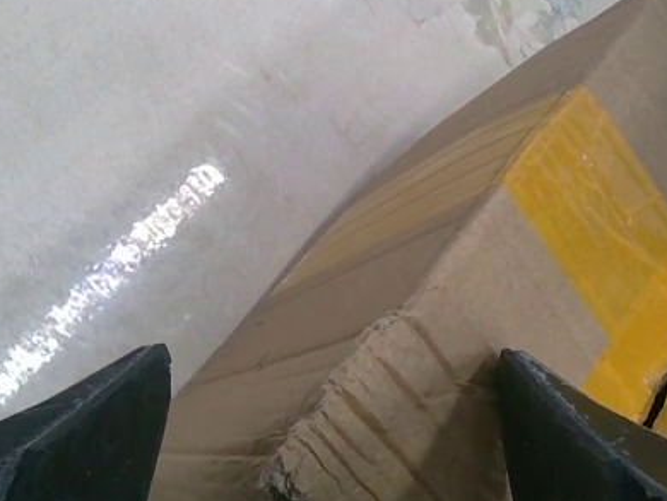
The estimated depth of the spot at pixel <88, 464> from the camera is 10 cm.
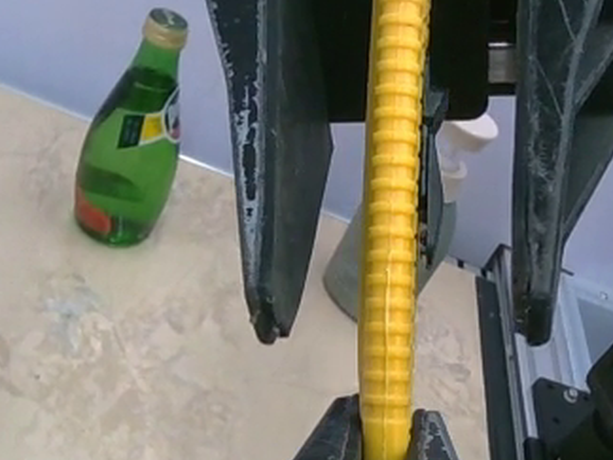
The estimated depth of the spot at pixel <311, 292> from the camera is 66 cm.
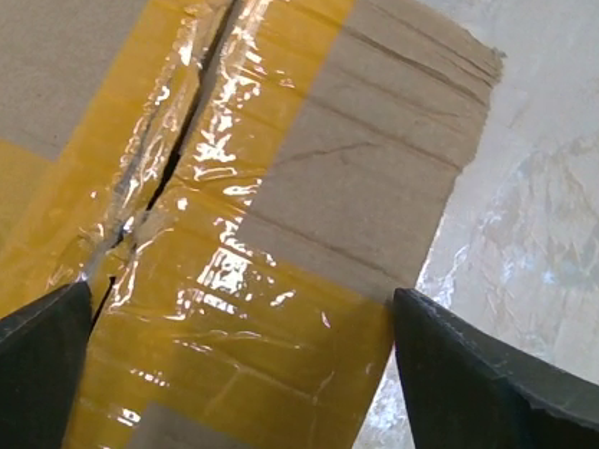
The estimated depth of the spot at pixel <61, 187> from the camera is 15 cm.
